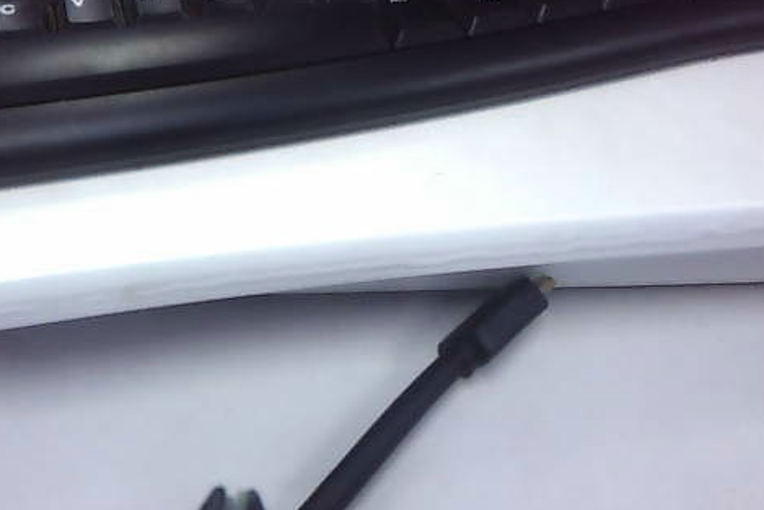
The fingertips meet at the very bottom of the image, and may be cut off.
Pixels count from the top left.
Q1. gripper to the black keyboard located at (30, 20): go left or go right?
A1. Looks like left.

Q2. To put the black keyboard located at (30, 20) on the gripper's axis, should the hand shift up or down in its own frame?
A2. It's up.

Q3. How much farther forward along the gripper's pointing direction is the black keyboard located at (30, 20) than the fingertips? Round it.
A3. 5in in the pointing direction.

